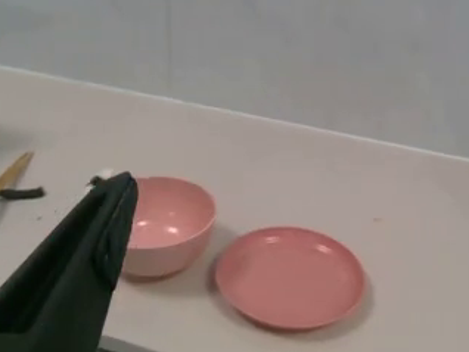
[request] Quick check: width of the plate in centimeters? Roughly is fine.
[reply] about 16 centimetres
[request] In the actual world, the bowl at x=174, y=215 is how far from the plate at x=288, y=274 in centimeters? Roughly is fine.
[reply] about 16 centimetres
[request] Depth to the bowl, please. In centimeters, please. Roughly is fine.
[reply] about 58 centimetres
